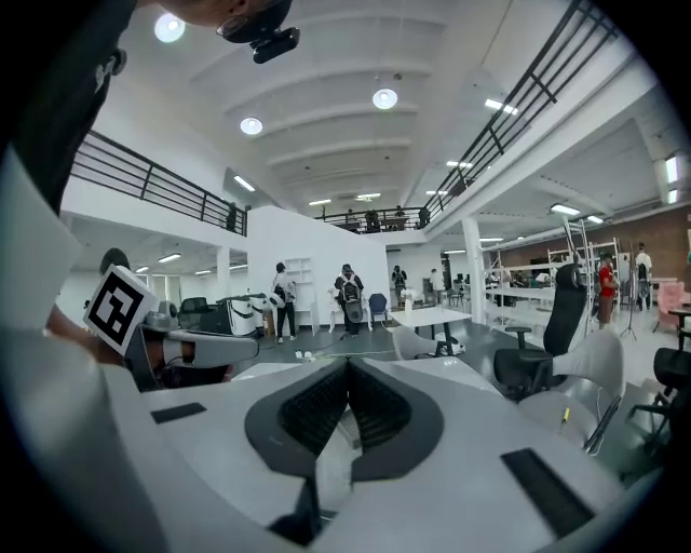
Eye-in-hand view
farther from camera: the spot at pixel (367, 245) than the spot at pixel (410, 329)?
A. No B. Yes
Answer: B. Yes
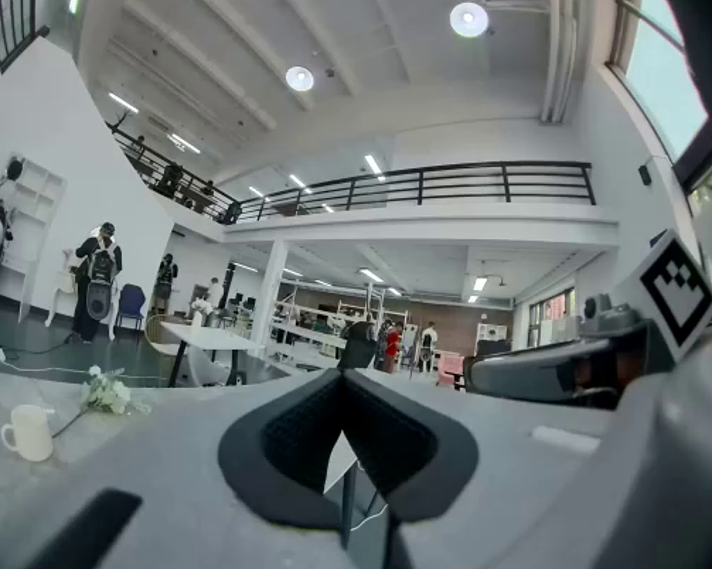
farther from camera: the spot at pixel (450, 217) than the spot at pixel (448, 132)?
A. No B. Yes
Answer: A. No
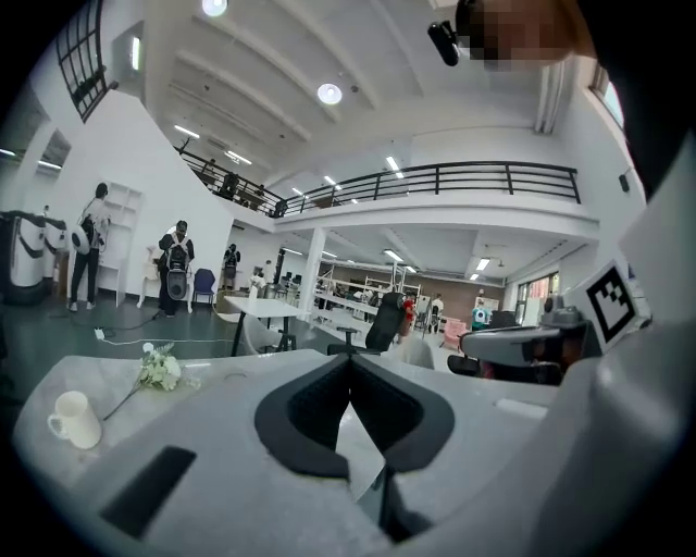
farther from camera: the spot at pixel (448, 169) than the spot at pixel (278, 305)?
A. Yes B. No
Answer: A. Yes
